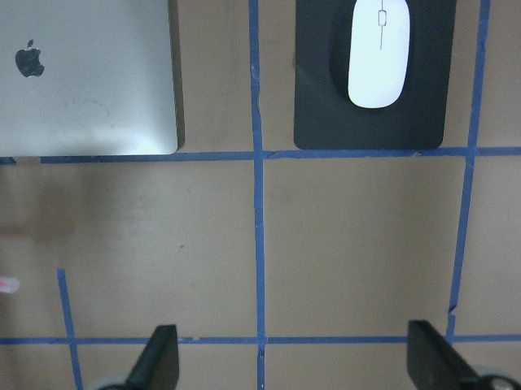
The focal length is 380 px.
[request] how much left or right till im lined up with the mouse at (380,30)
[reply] right: 10.5 cm
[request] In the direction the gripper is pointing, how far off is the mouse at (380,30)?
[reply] 23.2 cm
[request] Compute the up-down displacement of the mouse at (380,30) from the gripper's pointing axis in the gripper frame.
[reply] up: 20.2 cm
